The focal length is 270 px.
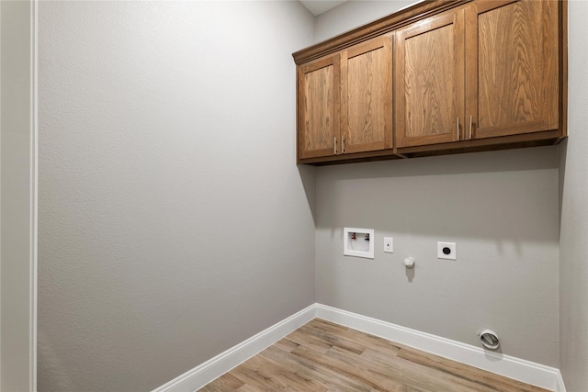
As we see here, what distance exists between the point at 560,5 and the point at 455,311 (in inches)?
72.6

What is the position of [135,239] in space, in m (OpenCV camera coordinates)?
(-0.80, 0.22, 1.34)

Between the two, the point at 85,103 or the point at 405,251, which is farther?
the point at 405,251

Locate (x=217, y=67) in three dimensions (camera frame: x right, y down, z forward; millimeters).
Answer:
(-491, -824, 1707)

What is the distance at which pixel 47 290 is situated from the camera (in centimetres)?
107

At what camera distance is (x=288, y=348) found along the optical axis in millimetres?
2018

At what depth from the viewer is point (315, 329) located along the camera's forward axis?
2.30m

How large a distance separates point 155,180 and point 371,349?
1874 millimetres

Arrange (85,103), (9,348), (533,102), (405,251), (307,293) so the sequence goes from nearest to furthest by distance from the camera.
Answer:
(9,348)
(85,103)
(533,102)
(405,251)
(307,293)

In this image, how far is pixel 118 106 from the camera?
50.3 inches

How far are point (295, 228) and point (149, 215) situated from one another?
122 centimetres

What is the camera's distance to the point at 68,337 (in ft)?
3.70

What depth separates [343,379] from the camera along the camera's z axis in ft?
5.43

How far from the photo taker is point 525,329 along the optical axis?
1632 millimetres

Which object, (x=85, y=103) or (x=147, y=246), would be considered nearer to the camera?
(x=85, y=103)

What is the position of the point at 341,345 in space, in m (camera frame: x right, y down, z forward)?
(0.36, 1.14, 2.03)

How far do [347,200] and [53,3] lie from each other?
2.11 m

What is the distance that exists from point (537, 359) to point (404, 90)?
72.4 inches

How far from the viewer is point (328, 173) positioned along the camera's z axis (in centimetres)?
250

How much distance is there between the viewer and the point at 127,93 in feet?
4.28

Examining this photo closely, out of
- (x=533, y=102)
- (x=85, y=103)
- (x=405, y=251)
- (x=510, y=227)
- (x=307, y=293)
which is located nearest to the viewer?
(x=85, y=103)

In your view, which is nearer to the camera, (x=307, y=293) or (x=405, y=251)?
(x=405, y=251)

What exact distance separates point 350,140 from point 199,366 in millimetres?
1808
